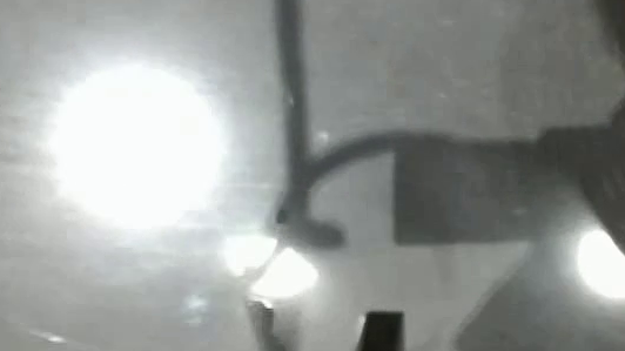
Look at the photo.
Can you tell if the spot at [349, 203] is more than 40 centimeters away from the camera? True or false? False.
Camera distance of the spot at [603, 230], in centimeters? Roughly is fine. 25
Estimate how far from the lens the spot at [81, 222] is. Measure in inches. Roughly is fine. 10
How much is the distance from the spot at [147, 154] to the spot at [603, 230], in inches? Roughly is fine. 5
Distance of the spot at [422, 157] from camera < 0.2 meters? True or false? False.
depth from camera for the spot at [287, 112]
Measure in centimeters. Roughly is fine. 25
